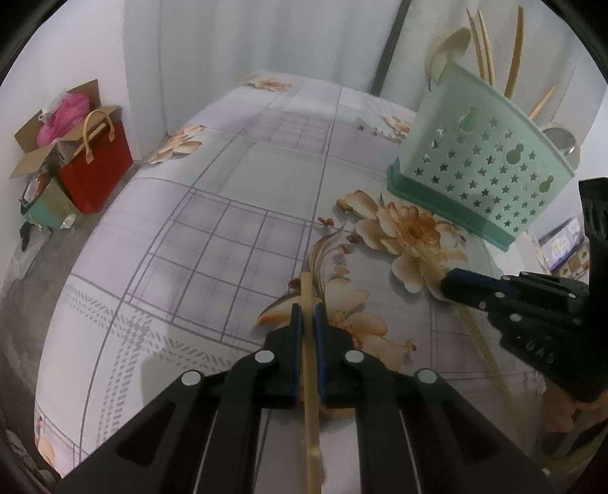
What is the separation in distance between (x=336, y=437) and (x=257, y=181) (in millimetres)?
190

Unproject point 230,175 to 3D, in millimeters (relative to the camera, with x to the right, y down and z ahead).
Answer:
(-63, -69, 184)

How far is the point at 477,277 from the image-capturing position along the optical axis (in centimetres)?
13.2

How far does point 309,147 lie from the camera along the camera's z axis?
0.762 ft

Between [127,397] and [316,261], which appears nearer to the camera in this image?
[127,397]

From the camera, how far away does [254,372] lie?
70 mm

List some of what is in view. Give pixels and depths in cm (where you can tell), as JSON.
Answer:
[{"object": "bamboo chopstick", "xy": [309, 289], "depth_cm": 13.9}, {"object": "open cardboard box", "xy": [46, 141]}, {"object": "red bag", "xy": [97, 167]}, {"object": "table", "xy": [228, 213], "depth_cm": 16.1}, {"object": "mint green utensil holder", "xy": [483, 160], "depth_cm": 15.0}]

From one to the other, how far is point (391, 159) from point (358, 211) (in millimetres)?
126

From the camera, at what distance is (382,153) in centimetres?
26.2

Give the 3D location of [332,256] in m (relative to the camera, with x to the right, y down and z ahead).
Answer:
(0.019, 0.000, 0.158)

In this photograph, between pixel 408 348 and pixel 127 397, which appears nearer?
pixel 127 397

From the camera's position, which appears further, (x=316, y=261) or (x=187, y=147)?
(x=187, y=147)

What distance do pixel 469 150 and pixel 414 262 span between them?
11.4 centimetres

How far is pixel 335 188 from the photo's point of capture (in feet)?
0.654

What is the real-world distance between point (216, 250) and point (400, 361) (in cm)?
13.5

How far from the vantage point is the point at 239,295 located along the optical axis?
130 millimetres

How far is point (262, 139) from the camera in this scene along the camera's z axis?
0.226 metres

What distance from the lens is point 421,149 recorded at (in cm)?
17.0
